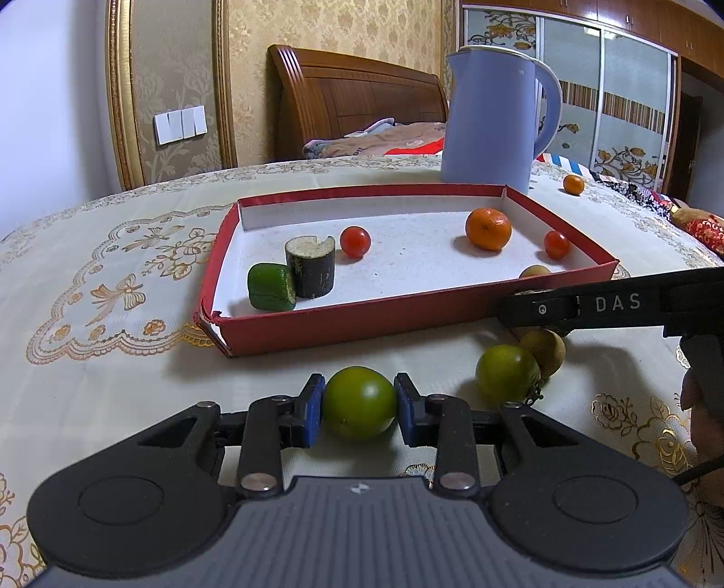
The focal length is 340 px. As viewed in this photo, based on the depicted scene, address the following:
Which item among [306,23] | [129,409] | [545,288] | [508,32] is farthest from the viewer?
[508,32]

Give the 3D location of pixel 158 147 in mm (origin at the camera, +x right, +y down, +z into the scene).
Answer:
(-562, -432, 761)

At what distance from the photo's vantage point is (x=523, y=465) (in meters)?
0.06

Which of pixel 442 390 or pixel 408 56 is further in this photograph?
pixel 408 56

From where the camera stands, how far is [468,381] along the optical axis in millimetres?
177

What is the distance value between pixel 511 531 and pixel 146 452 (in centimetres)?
7.7

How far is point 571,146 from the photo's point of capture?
2.76m

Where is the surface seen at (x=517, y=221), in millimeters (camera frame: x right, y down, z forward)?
(188, -94, 362)

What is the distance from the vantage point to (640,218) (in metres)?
0.46

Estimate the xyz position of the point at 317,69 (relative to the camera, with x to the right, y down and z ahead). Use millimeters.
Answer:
(-166, -949, 1148)

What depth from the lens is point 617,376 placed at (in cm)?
17.2

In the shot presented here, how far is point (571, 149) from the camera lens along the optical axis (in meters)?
2.77

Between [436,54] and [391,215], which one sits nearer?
[391,215]

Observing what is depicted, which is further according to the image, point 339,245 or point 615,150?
point 615,150

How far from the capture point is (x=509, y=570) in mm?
35

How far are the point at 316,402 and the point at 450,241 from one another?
23.7cm

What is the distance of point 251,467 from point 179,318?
189mm

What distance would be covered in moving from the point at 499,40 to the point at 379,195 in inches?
147.38

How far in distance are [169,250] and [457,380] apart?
29.9cm

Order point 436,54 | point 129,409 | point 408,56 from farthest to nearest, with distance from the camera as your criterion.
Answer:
point 436,54
point 408,56
point 129,409

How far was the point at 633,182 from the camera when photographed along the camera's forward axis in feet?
8.17

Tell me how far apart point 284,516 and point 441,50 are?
10.456 ft

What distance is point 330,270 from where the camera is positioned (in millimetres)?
236
